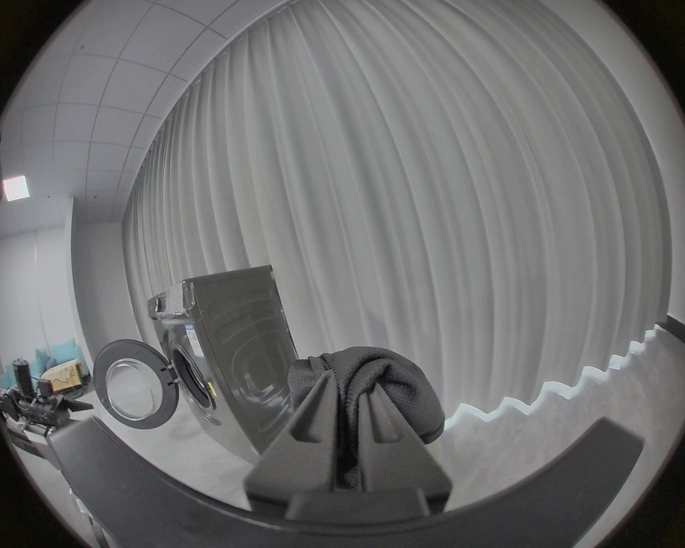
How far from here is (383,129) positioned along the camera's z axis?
1.786 ft

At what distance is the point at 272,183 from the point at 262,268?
0.402 meters

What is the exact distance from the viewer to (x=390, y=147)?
55.0 centimetres

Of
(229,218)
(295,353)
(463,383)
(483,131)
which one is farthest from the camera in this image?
(229,218)

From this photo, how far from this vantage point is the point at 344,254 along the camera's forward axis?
0.744 metres

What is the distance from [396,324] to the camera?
2.114 feet

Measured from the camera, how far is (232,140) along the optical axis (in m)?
0.837

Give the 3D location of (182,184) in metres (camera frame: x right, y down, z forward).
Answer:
(-1.225, -0.678, 1.047)

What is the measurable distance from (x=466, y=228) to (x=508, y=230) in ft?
0.476

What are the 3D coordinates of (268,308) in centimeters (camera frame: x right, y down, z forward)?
(-31.7, 14.8, 74.4)

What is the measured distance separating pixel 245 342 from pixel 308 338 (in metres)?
0.320

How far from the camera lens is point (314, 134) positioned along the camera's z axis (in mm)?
653

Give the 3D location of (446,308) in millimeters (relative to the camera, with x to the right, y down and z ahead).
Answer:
(344, 117, 562)

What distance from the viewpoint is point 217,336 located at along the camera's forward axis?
500 millimetres

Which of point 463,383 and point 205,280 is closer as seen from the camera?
point 205,280

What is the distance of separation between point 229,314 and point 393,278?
0.583m

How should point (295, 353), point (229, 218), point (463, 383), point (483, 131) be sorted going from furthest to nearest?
point (229, 218), point (295, 353), point (463, 383), point (483, 131)

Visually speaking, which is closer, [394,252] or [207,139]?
[394,252]

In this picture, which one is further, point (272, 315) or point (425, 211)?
point (272, 315)

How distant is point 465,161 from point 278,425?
119.6 centimetres

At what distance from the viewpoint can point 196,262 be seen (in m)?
1.113

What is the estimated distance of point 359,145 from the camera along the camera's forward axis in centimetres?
58.8

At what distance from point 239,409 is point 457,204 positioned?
3.236 feet
